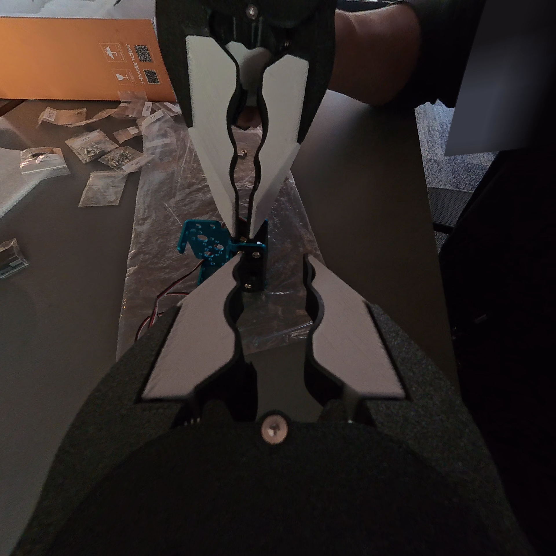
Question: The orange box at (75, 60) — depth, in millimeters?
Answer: 309 millimeters

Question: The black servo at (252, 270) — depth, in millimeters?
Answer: 169 millimeters

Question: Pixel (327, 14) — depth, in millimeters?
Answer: 123 millimeters

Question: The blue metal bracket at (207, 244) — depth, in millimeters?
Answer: 181 millimeters

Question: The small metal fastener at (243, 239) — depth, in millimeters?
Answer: 158 millimeters

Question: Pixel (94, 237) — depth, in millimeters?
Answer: 225 millimeters

